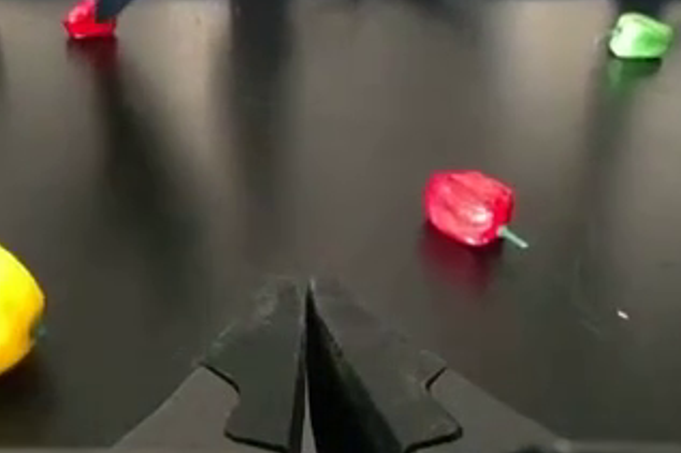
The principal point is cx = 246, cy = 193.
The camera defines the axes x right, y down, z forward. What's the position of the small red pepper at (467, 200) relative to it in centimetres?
(9.1, 0.3, 28.7)

